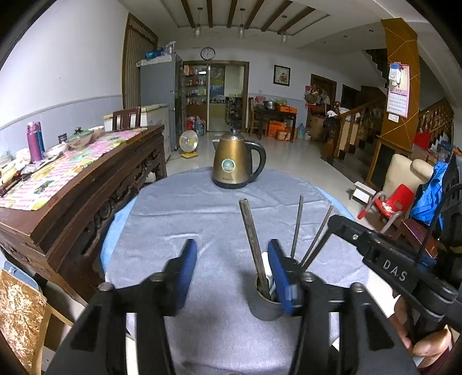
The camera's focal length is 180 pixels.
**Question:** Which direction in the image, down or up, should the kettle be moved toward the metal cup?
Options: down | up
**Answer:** down

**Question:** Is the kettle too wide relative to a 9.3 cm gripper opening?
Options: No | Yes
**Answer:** Yes

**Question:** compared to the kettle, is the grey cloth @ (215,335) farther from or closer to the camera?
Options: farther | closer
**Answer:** closer

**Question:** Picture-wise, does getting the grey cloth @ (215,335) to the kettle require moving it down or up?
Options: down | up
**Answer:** up

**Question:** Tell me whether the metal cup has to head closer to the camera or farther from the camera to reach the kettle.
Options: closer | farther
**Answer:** farther

